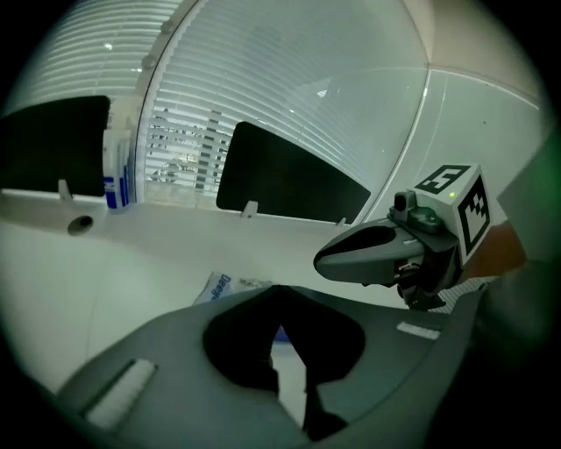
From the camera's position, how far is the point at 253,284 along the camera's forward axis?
0.207m

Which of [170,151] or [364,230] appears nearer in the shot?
[364,230]

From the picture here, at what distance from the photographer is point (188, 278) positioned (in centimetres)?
17.2

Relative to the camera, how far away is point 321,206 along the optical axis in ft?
1.787

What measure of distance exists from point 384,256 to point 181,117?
16.83 inches

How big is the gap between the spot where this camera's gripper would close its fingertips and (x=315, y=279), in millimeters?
202

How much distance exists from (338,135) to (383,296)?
1.875 feet

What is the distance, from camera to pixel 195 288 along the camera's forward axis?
16.5 centimetres

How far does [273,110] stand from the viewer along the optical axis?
28.9 cm

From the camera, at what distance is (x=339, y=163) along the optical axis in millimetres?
498

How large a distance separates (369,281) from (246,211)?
1.155 ft

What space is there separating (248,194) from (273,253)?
17.8 centimetres

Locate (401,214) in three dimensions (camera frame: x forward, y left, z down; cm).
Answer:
(11.7, -13.3, -1.0)

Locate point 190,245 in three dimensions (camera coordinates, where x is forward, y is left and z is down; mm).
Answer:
(226, 175, 44)

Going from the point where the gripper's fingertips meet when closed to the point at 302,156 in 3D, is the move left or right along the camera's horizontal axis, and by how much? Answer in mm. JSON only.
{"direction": "right", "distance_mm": 57}

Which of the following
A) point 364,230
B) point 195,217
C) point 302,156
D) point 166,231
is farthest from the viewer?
point 302,156

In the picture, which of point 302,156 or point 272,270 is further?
point 302,156

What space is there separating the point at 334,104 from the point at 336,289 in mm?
561

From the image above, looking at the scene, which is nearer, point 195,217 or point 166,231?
point 166,231

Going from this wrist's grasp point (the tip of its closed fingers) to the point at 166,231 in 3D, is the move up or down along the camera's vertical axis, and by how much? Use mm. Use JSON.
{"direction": "up", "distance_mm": 37}

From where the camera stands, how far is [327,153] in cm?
44.4

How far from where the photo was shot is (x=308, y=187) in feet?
1.470

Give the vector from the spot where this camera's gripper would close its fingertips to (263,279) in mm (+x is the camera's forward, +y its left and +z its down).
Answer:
(123, 41, 51)

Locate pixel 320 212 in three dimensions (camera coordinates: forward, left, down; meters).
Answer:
(0.566, -0.173, -0.047)

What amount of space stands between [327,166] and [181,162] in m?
0.445

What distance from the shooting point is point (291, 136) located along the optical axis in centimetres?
35.2

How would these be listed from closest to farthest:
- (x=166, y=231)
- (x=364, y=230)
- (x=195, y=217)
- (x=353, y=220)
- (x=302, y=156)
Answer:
(x=364, y=230)
(x=166, y=231)
(x=195, y=217)
(x=302, y=156)
(x=353, y=220)
